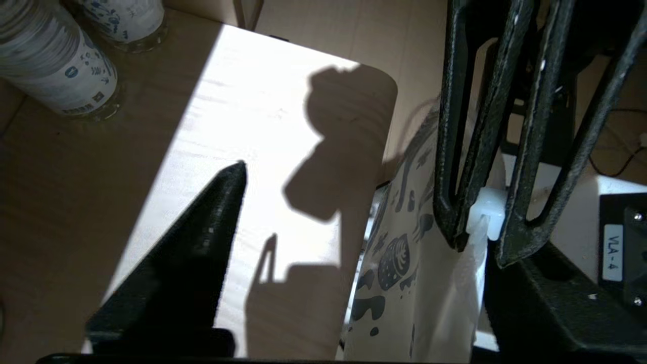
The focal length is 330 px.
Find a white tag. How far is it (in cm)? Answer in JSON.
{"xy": [612, 253], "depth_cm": 22.5}
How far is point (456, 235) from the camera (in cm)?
8.1
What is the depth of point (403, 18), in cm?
126.4
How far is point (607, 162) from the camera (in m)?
1.177
